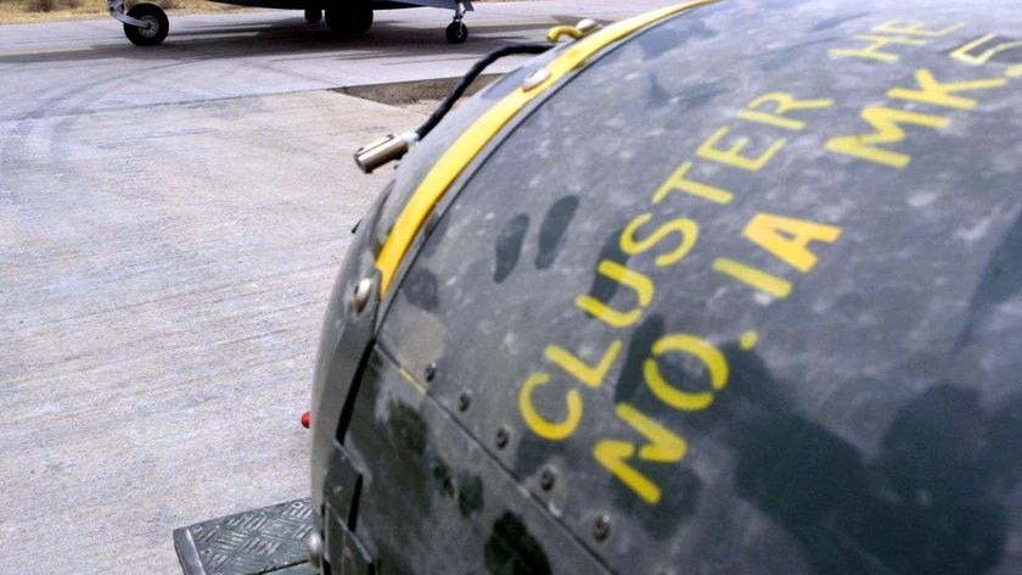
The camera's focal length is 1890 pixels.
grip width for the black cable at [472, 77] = 0.9 centimeters
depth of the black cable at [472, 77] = 155.3 centimeters
